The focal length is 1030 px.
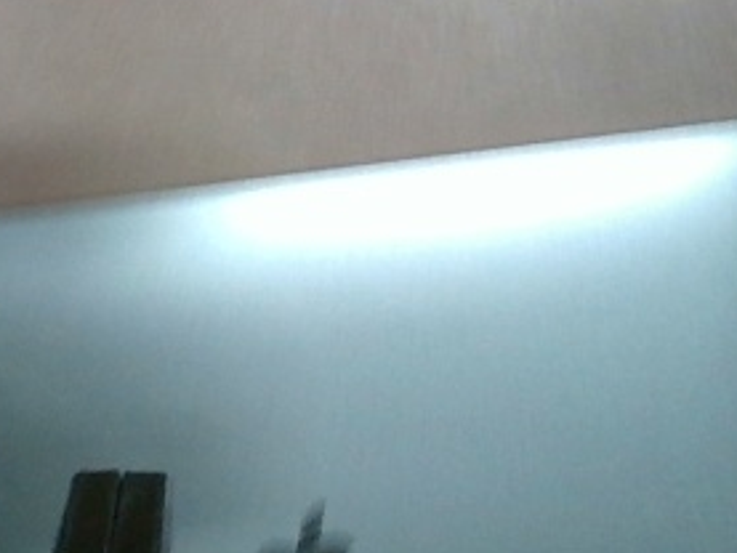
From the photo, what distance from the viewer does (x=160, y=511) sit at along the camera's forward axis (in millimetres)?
148

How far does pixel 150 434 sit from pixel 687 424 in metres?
0.146

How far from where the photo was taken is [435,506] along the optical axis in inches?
11.53

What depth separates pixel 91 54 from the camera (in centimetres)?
25.3

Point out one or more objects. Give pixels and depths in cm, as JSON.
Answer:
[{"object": "lid", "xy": [392, 346], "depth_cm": 28.1}]

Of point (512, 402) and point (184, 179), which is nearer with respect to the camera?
point (184, 179)

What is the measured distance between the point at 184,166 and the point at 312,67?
42 millimetres

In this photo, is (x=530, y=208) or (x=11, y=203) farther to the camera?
(x=530, y=208)

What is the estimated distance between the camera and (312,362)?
27.7 cm

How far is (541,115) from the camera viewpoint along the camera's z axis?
28.4cm

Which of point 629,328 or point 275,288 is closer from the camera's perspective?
point 275,288

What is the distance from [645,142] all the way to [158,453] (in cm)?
15.3

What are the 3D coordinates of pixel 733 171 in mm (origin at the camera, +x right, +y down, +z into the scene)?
(96, -29, 295)

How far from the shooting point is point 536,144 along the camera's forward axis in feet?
0.935

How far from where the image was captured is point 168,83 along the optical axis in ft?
0.850

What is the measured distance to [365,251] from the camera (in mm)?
275

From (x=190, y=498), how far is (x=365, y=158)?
101 millimetres

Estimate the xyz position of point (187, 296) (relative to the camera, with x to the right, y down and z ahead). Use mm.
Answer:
(-47, 5, 266)
